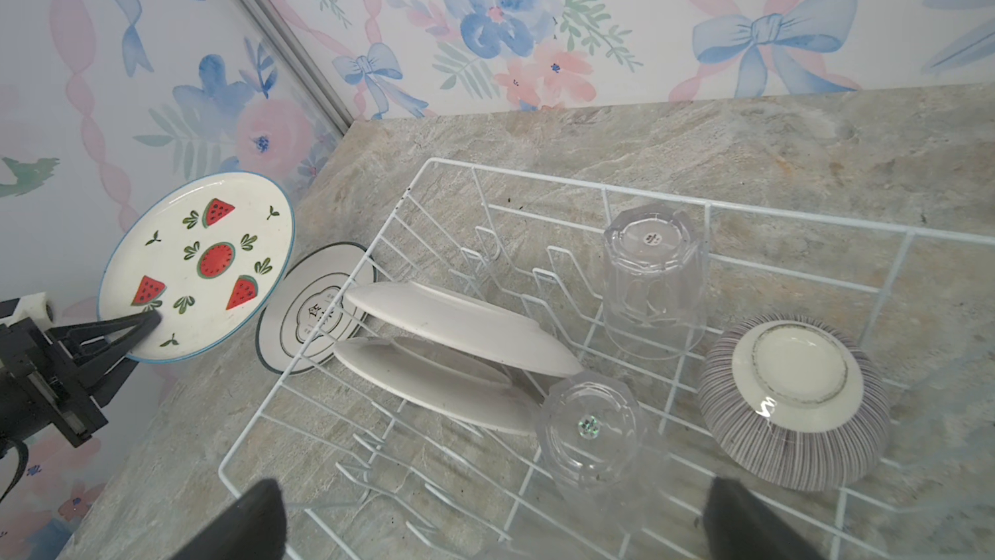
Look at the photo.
> What lateral offset separates the dish rack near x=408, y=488 from the gripper's fingertips? Roughly is fine. Say it as you would aloud.
Eight centimetres left.
